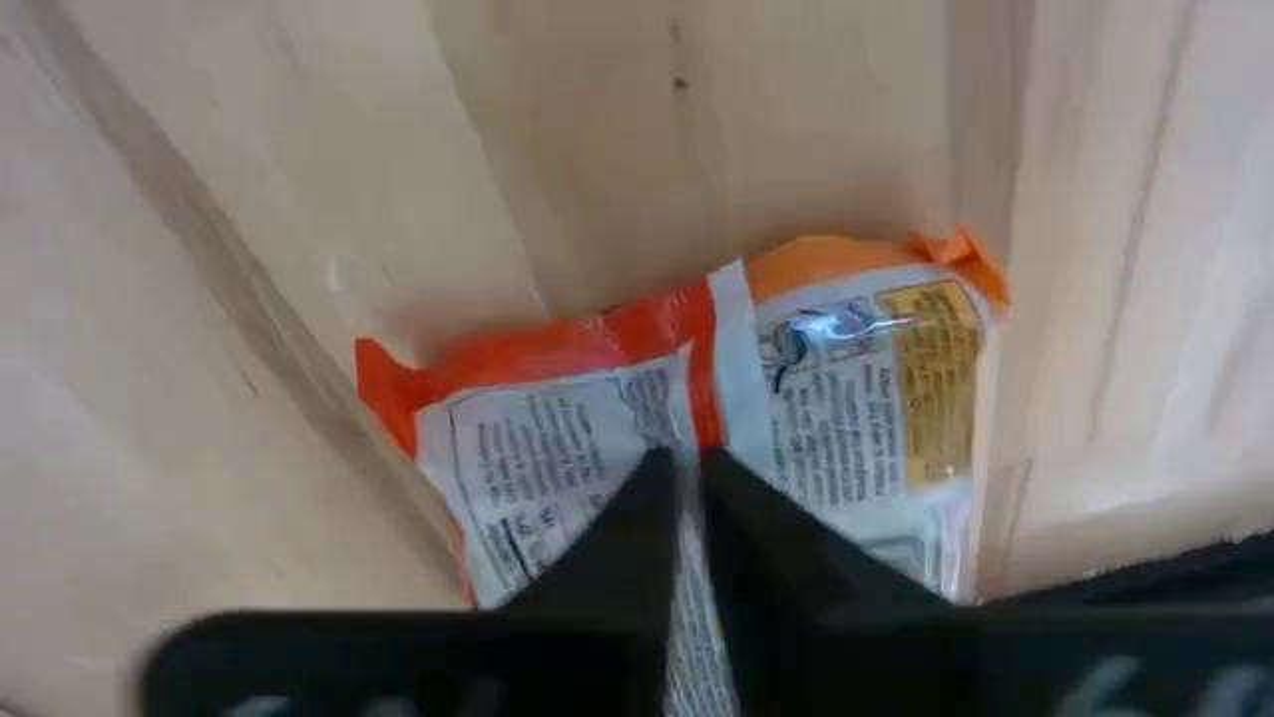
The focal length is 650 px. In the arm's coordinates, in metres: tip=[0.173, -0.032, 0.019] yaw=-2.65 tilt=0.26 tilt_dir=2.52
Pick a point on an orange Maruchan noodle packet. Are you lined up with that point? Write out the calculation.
Orange Maruchan noodle packet: pixel (799, 399)
Where the gripper would land: (663, 365)
Offset right in the image ≈ 0.019 m
Offset up in the image ≈ 0.010 m, after correcting for the viewing angle (in raw pixels, the point is below the landing spot)
Image right, in the arm's axes = (cos(yaw), sin(yaw)) = (cos(-2.65), sin(-2.65)) = (-0.882, -0.472)
Image up, in the arm's axes = (-sin(yaw), cos(yaw)) = (0.472, -0.882)
Move = offset right * image right + offset up * image up = 0.019 * (-0.882, -0.472) + 0.010 * (0.472, -0.882) = (-0.012, -0.018) m
Target = tip + move = (0.173, -0.032) + (-0.012, -0.018) = (0.161, -0.050) m
Distance to move = sqrt((-0.012)^2 + (-0.018)^2) = 0.022 m
Lined up (within 0.02 m)? 0.022 >= 0.02, so no
